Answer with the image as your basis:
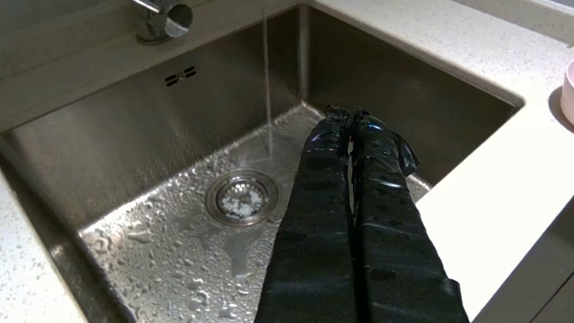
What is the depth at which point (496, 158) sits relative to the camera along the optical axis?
0.427 meters

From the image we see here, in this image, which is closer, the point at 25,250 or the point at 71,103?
the point at 25,250

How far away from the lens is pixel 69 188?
0.594 m

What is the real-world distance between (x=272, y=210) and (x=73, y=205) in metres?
0.284

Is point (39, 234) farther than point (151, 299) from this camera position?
No

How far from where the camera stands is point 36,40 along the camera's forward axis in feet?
1.863

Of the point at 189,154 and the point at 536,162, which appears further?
the point at 189,154

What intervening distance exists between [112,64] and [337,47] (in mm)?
348

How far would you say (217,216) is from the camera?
25.93 inches

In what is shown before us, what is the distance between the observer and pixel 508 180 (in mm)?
405

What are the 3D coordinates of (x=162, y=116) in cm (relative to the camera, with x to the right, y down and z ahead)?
(-18.6, -6.6, 63.8)

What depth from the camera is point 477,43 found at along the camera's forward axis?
0.586 metres

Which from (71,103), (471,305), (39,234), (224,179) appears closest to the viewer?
(471,305)

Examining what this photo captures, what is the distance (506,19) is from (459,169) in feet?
1.137

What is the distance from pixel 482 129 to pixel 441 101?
0.070m

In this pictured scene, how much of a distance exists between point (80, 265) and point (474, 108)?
0.557 metres

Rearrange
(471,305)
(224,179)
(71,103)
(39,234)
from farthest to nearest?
(224,179)
(71,103)
(39,234)
(471,305)

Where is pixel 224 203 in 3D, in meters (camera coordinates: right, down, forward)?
(-0.099, 0.066, 0.677)

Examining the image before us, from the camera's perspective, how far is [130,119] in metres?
0.606

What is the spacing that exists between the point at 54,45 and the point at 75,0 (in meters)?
0.067

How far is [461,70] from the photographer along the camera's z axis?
1.803 ft

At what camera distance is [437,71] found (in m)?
0.577

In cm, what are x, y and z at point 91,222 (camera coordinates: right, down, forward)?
(-29.1, 9.1, 64.1)
